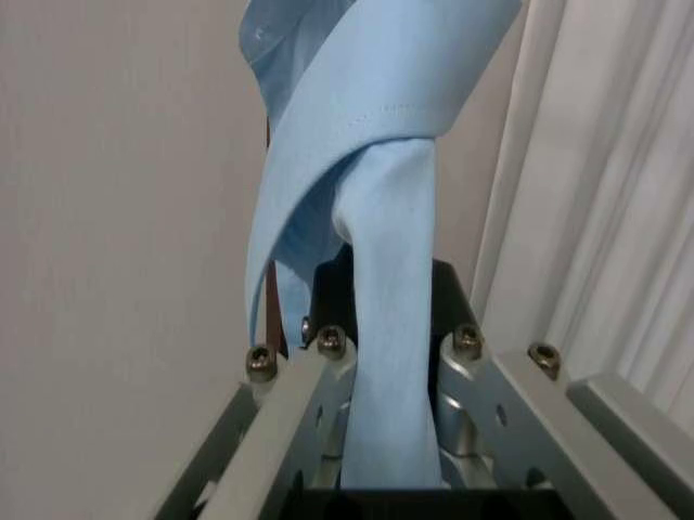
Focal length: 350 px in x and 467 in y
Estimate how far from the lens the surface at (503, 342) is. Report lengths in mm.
Depth: 561 mm.
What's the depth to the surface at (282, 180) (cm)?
I'd say 12 cm.
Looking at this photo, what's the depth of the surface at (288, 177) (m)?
Its depth is about 0.12 m.
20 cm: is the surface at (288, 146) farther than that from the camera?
no
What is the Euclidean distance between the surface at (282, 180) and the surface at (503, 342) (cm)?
53 cm
